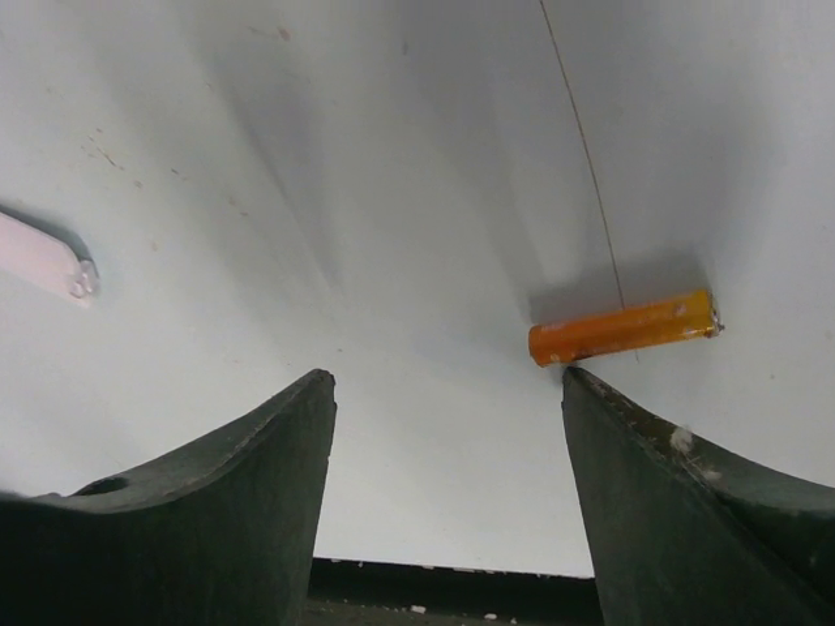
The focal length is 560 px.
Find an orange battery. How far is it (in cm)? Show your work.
Location: (671, 320)
Opposite edges: (530, 351), (716, 311)
Span in the image = sqrt((716 - 530)^2 + (351 - 311)^2) = 190 px
Real span: about 4.4 cm
Distance from the camera = focal length * real span / span in the image = 560 * 4.4 / 190 = 13.0 cm
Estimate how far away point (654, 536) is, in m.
0.08
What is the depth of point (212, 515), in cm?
7.2
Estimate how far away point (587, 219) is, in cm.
12.3
